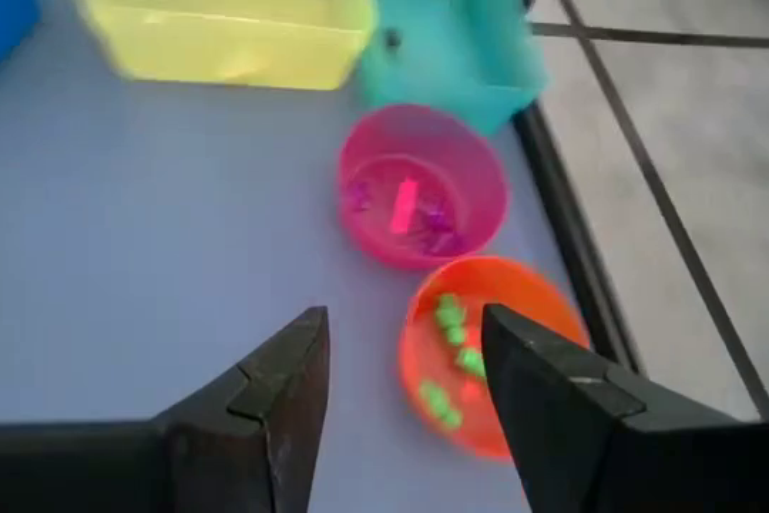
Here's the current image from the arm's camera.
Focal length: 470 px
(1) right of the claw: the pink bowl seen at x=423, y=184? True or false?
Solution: true
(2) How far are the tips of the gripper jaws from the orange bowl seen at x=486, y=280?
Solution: approximately 21.1 centimeters
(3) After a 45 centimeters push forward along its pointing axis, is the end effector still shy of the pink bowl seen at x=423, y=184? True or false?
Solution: false
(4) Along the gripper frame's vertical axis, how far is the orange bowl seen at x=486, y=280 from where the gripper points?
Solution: down: 6.8 centimeters
